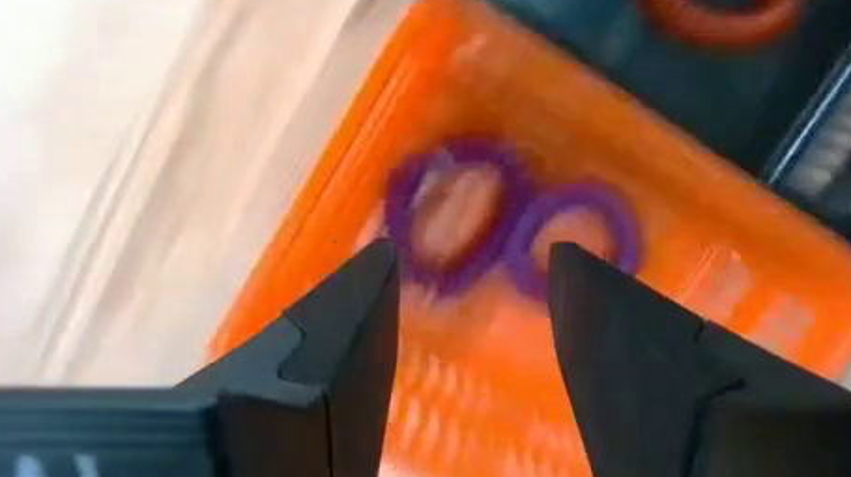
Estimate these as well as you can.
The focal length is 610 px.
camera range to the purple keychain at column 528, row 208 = 0.208 m
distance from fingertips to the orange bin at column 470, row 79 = 0.098 m
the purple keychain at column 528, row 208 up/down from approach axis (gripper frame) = Down: 0.029 m
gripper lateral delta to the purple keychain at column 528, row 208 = Right: 0.023 m
